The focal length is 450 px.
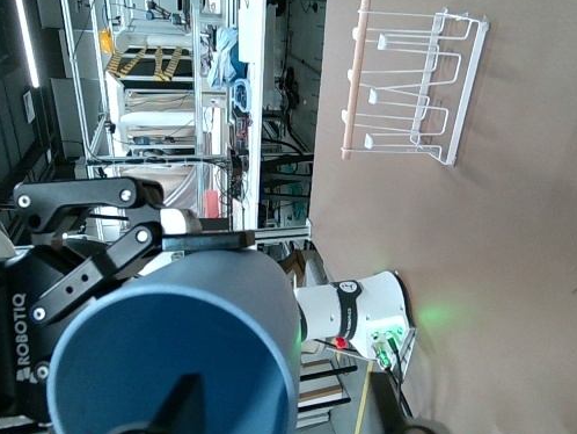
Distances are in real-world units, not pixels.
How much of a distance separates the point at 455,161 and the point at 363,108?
39.0 centimetres

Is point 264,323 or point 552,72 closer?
point 264,323

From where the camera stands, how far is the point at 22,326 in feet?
0.76

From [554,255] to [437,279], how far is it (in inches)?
11.81

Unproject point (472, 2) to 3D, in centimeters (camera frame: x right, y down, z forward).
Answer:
(29.9, -34.8, 71.8)

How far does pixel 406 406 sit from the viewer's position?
1.00m

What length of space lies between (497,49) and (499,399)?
1.801 ft

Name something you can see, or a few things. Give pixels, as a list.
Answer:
- cup (172, 377)

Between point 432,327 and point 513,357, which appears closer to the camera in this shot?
point 513,357

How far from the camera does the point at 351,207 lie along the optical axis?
1.29 metres

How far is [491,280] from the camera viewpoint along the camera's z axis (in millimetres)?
702

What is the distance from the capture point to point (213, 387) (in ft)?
0.61

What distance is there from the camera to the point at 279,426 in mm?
156

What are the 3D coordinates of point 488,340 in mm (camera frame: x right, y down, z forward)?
(330, 204, 715)

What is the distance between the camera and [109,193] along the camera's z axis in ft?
0.78

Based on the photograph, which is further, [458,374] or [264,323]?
[458,374]

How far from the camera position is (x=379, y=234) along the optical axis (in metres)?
1.12

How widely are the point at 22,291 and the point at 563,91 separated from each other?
610 mm
